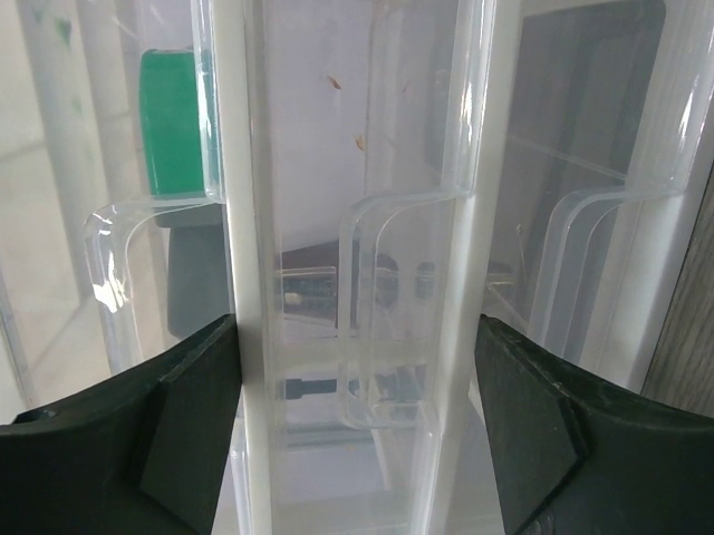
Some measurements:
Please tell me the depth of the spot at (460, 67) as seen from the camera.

Maybe 128 mm.

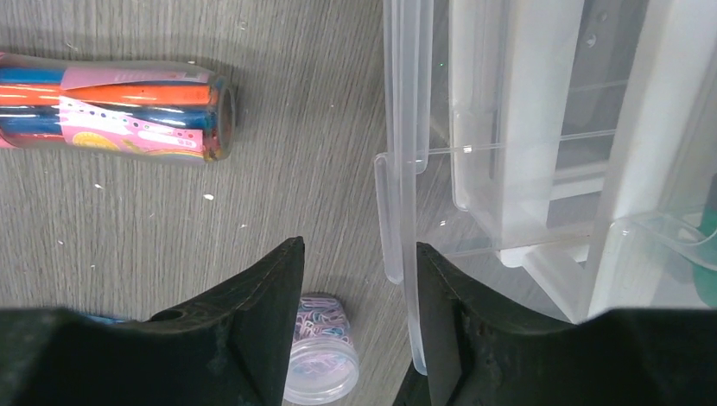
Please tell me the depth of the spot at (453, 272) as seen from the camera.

Maybe 107 mm.

